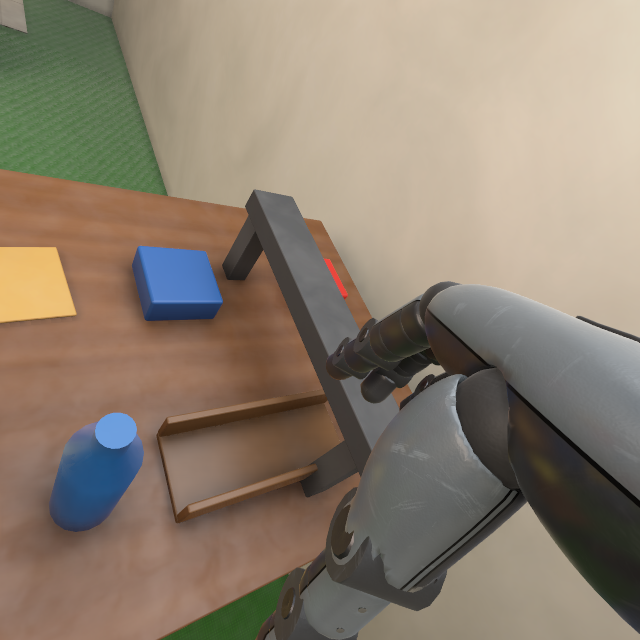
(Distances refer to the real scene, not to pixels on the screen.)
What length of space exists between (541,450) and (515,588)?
767mm

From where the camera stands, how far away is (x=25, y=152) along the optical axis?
1544 mm

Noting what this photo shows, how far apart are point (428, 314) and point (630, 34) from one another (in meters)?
0.643

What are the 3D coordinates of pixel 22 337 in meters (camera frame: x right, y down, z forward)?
(-0.299, 0.018, 0.409)

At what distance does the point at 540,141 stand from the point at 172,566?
0.708m

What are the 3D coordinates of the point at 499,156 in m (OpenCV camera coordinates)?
(0.287, -0.261, 0.650)

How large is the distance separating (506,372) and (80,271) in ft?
1.714

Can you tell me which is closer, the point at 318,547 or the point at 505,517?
the point at 505,517

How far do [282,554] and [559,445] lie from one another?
425 millimetres

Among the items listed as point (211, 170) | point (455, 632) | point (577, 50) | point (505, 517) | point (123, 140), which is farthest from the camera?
point (123, 140)

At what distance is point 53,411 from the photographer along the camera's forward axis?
1.262ft

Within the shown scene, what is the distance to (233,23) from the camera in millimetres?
1307

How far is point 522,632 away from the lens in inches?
25.36

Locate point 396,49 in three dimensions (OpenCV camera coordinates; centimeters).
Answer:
(15.1, -53.4, 80.3)

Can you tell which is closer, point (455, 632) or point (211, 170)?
point (455, 632)

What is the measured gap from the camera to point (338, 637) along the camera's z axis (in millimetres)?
107

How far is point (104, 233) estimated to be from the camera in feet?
1.758

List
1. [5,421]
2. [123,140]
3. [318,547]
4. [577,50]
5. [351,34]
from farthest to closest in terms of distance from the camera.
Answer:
1. [123,140]
2. [351,34]
3. [577,50]
4. [318,547]
5. [5,421]

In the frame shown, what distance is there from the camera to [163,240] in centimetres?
58.2

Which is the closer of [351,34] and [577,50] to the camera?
[577,50]

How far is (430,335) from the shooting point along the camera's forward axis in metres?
0.116

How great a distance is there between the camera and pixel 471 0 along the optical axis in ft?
2.225

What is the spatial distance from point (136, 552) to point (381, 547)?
35.1 centimetres
